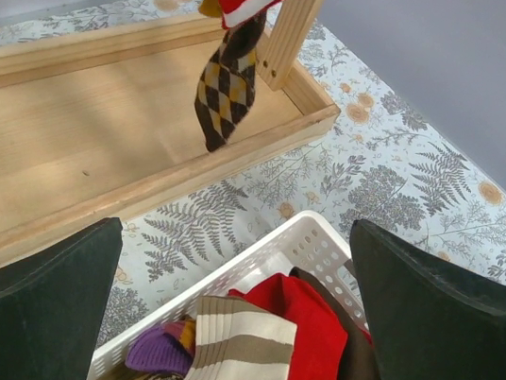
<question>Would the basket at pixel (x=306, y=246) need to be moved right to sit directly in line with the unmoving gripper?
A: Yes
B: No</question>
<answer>B</answer>
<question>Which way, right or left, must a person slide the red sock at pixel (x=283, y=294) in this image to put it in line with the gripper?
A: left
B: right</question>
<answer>A</answer>
